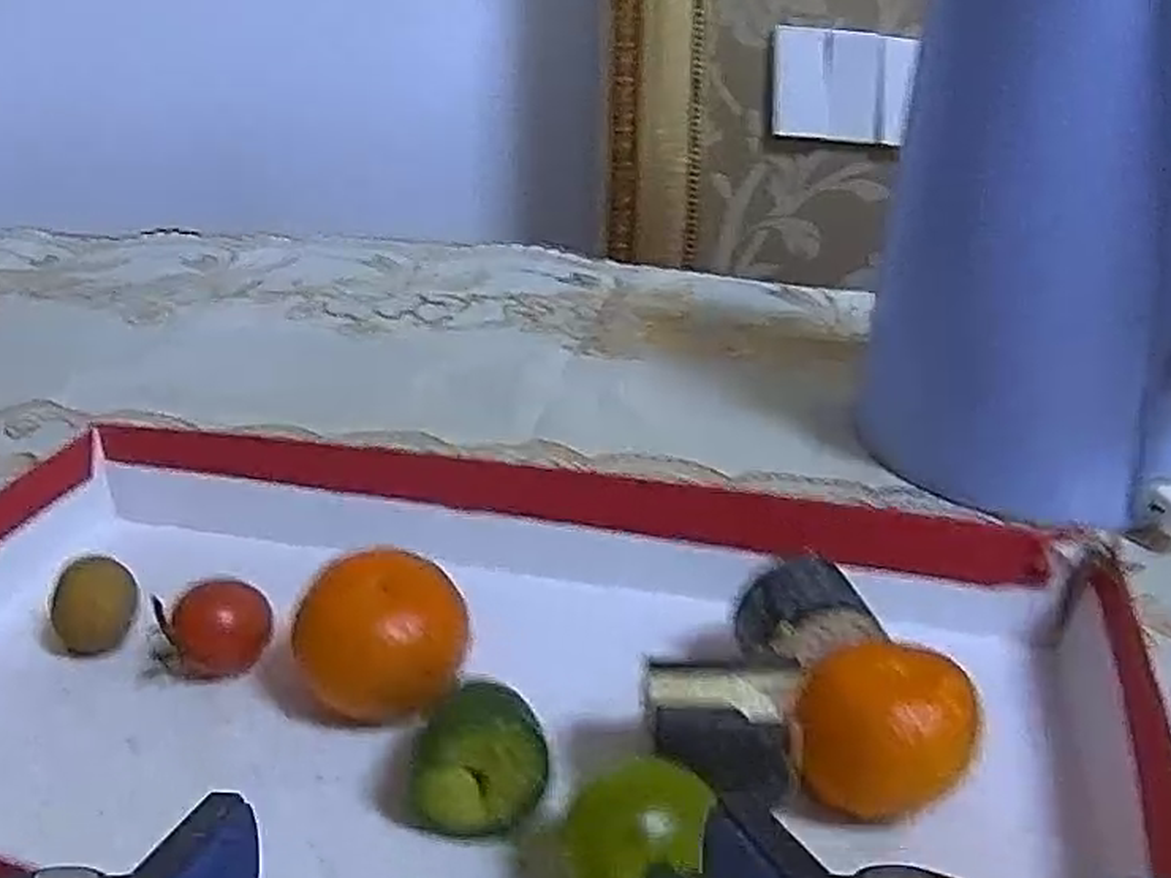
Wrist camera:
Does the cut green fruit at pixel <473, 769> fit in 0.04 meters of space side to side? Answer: Yes.
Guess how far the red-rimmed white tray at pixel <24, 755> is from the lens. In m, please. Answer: 0.278 meters.
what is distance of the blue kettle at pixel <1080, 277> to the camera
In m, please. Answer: 0.356 meters.
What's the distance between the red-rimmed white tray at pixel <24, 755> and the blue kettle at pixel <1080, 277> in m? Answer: 0.354 meters.
